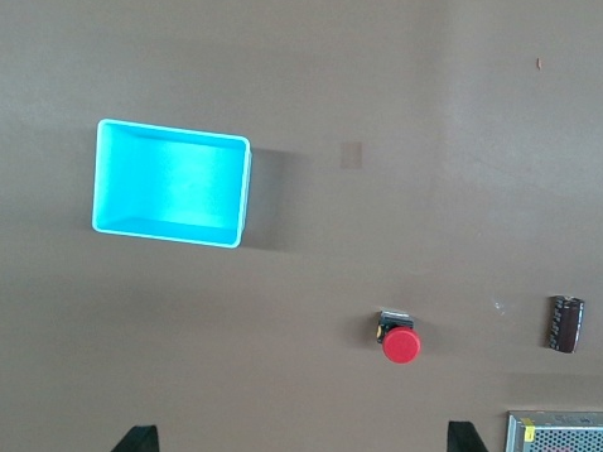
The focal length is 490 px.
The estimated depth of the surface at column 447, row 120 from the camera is 53.8 cm.
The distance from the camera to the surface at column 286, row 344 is 56.9 cm.
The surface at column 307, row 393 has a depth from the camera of 57.5 cm.
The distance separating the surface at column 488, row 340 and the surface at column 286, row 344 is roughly 24.0 cm.
